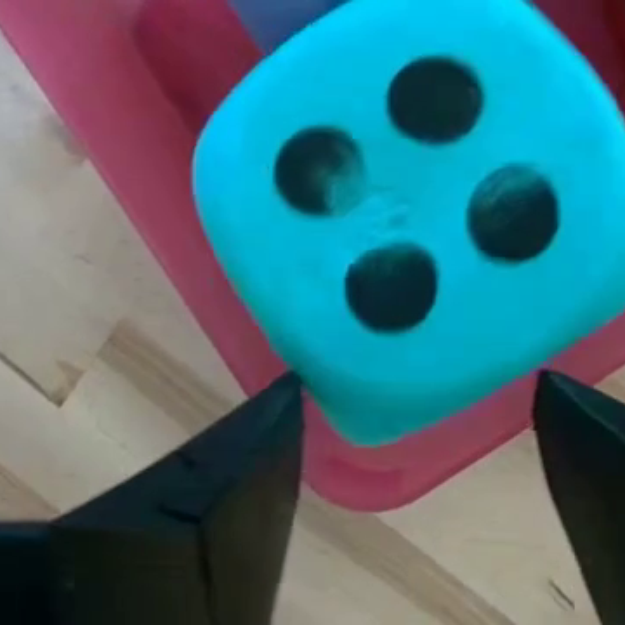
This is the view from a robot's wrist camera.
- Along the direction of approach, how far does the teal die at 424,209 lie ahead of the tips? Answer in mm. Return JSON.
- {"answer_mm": 7}
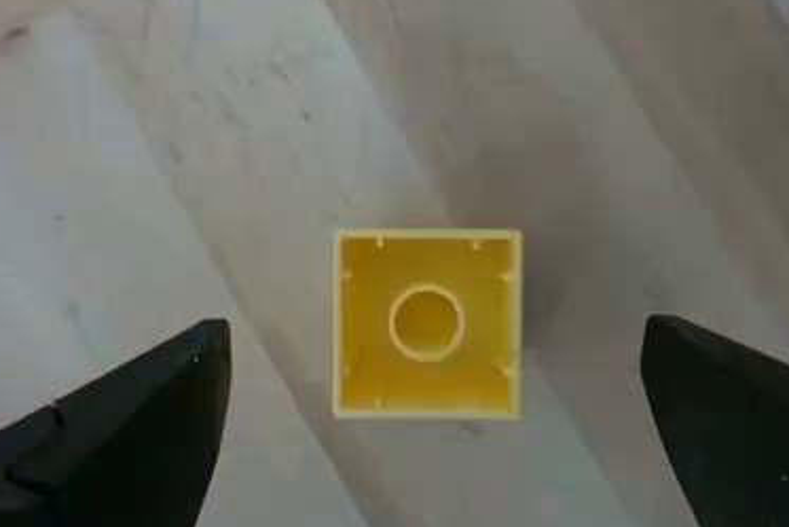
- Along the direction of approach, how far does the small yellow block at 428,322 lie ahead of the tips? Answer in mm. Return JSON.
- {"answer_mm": 11}
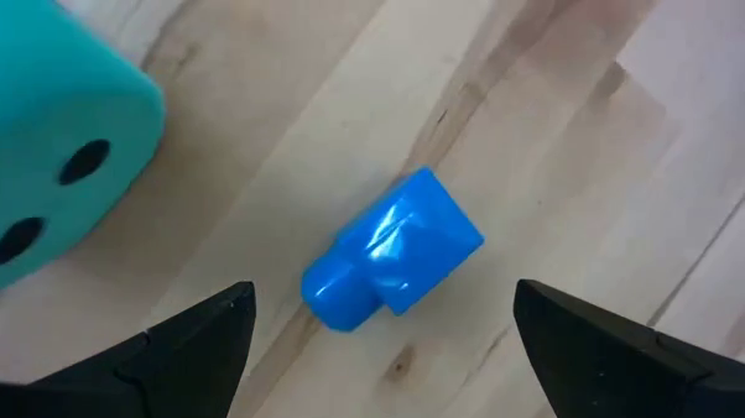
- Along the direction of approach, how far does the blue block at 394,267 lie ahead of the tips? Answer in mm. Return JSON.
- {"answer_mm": 18}
